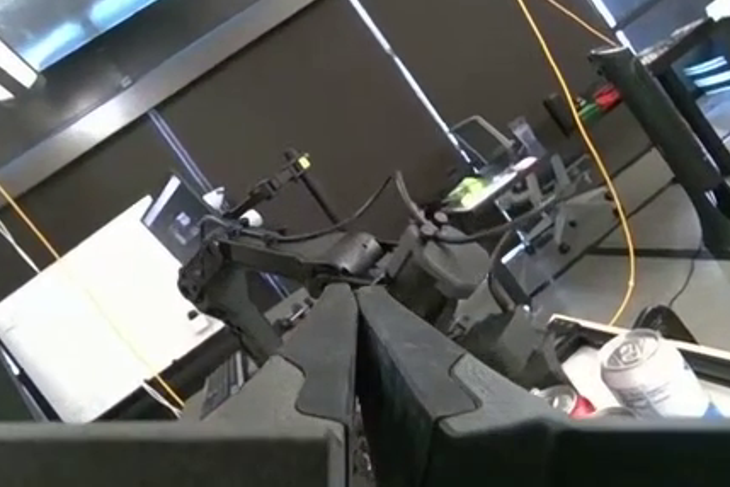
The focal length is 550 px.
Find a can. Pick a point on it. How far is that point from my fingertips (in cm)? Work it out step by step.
Where the fingertips would meet: at (360, 305), depth ~ 10.9 cm
Can: at (649, 378), depth ~ 45.8 cm
Ahead = object depth - fingertip depth = 45.8 - 10.9 = 34.9 cm
Right of the fingertips ~ 27.6 cm
Down from the fingertips ~ 12.2 cm
Total distance = sqrt(ahead**2 + right**2 + down**2) = sqrt(34.9**2 + 27.6**2 + 12.2**2) = 46.1 cm
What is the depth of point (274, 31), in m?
3.381
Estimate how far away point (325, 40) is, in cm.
340.3
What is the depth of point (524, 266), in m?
3.683
